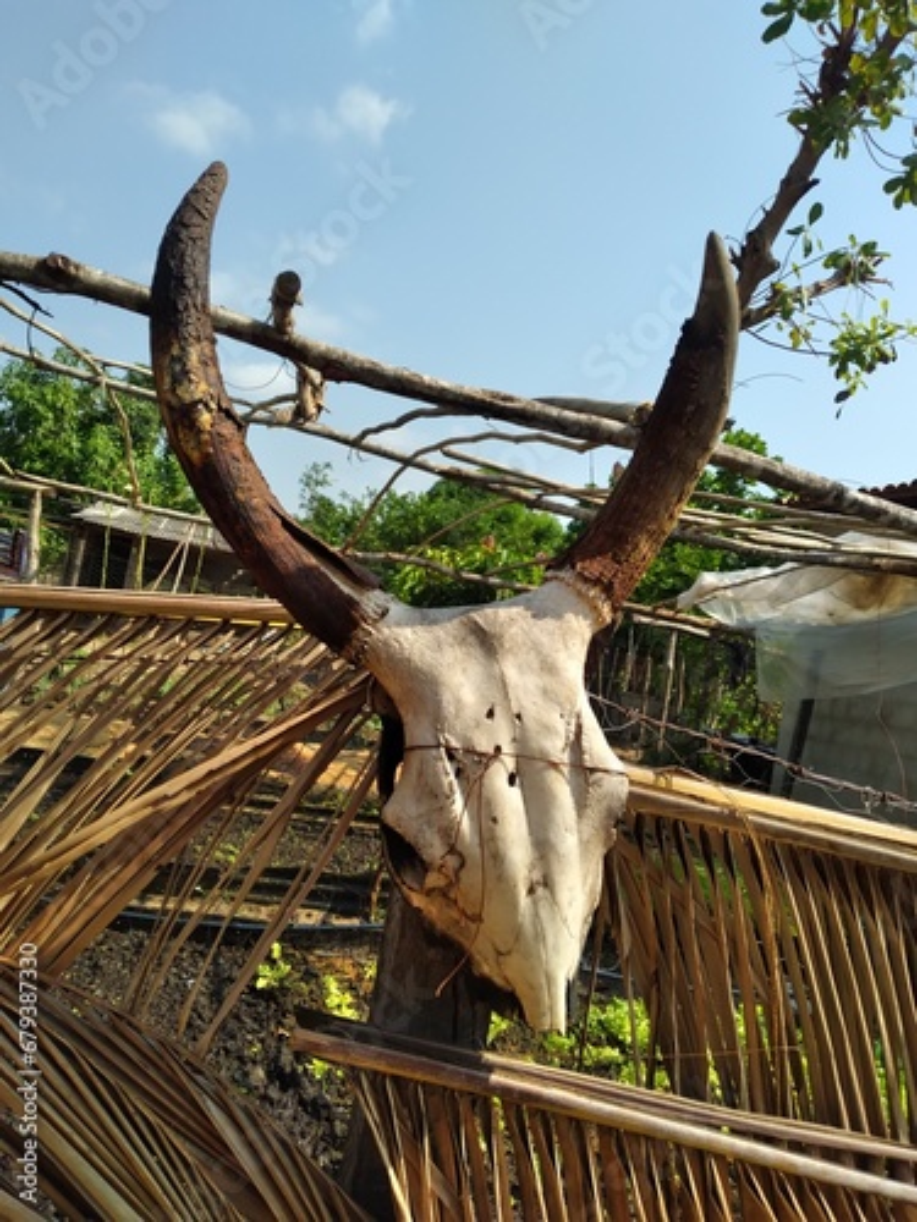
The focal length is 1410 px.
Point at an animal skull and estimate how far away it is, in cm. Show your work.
Location: (468, 670)
Endpoints: (218, 164), (563, 1022)
Size in the image = sqrt((563 - 218)**2 + (1022 - 164)**2) = 925 px
Real size ~ 91.9 cm
Distance from the camera = focal length * real size / size in the image = 1410 * 91.9 / 925 = 140.1 cm
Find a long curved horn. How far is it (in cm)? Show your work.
Location: (223, 441)
Endpoints: (160, 245), (346, 656)
Size in the image = sqrt((346 - 160)**2 + (656 - 245)**2) = 451 px
Real size ~ 43.1 cm
Distance from the camera = focal length * real size / size in the image = 1410 * 43.1 / 451 = 134.7 cm
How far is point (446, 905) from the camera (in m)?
1.39
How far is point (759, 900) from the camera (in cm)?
174.6
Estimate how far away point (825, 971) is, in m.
1.75
